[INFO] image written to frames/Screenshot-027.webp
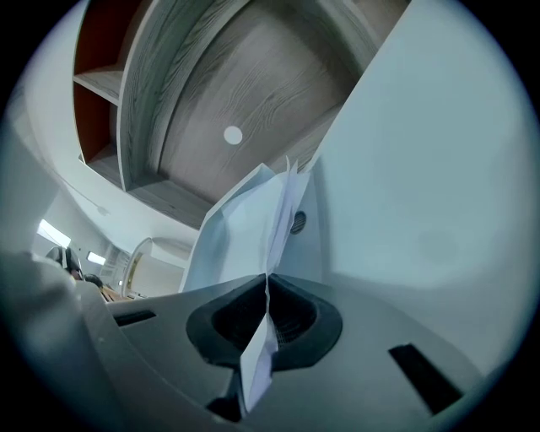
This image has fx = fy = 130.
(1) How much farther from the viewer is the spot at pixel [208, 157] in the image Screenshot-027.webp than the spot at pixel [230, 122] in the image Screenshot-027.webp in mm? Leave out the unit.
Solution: 79
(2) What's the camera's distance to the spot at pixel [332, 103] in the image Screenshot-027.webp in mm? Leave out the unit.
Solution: 210
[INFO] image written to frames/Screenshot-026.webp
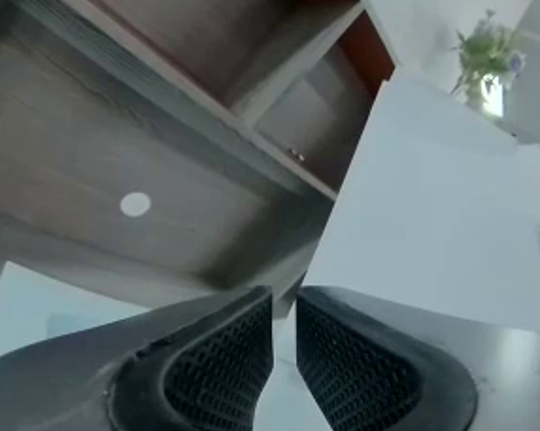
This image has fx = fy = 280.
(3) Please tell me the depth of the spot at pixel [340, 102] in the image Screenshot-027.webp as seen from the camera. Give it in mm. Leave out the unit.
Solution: 203
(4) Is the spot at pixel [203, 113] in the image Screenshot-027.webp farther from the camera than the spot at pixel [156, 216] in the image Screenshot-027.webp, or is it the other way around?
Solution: spot at pixel [156, 216] in the image Screenshot-027.webp
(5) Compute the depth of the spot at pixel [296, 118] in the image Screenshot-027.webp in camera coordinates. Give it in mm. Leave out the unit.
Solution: 249
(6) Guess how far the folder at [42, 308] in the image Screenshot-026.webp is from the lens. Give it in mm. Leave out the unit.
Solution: 269
